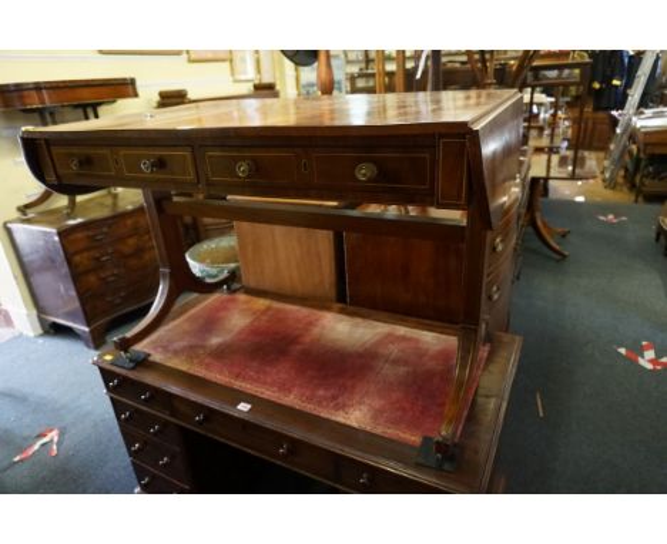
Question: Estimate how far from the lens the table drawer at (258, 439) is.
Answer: The scene depth at the table drawer at (258, 439) is 177 centimeters.

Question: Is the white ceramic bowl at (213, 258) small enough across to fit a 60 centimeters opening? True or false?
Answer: True.

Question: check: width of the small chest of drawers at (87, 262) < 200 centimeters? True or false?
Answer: True.

